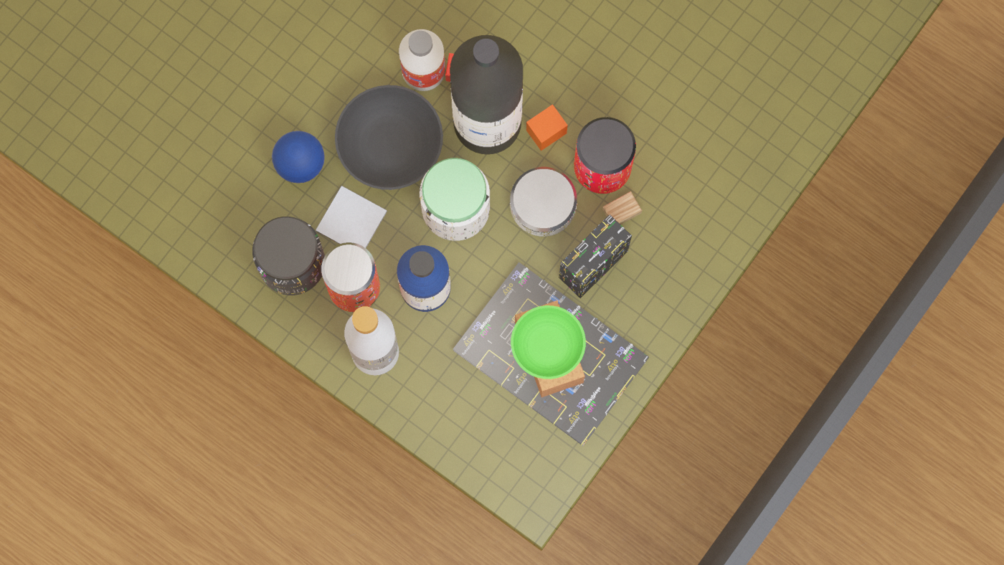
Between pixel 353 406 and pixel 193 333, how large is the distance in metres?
0.851

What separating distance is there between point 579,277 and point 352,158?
342mm

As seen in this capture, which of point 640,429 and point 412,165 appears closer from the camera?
point 412,165

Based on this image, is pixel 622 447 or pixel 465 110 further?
pixel 622 447

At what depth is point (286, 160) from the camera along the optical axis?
2.939 metres

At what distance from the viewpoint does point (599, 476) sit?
368.7 cm

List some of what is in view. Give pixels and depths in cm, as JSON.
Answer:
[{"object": "can", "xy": [604, 155], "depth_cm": 289.1}, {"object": "block", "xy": [623, 208], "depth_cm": 297.4}]

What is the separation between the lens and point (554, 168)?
296.9cm

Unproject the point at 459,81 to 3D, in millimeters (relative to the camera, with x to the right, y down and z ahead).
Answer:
(-51, -239, 2768)

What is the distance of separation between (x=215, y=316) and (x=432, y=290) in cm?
95.5

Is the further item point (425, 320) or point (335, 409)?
point (335, 409)

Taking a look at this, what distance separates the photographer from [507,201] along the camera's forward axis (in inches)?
117.83

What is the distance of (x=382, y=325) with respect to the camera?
9.142 feet

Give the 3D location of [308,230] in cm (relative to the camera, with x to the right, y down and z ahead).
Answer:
(-24.0, -6.4, 288.5)

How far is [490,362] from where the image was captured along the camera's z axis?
2.940 metres

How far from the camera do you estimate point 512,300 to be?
2.956 m

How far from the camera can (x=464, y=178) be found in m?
2.889

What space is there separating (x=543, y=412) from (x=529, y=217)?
247 millimetres
